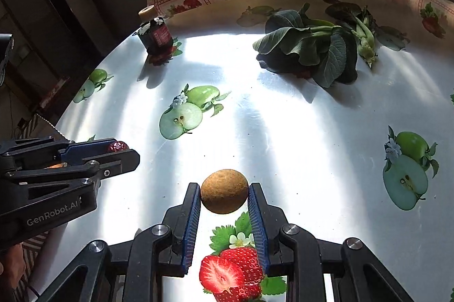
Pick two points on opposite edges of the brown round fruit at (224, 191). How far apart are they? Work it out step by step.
Actual size ≈ 2.6 cm
Edges: (224, 169), (224, 214)
Size in pixels = 214 - 169 = 45 px
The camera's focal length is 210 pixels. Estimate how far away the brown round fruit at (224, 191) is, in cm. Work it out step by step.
Distance from the camera = focal length * actual size / size in pixels = 210 * 2.6 / 45 = 12.1 cm
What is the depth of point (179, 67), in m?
0.330
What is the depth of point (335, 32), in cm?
22.9
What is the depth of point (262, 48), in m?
0.272
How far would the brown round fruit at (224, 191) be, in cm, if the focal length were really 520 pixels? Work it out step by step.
Distance from the camera = focal length * actual size / size in pixels = 520 * 2.6 / 45 = 30.0 cm
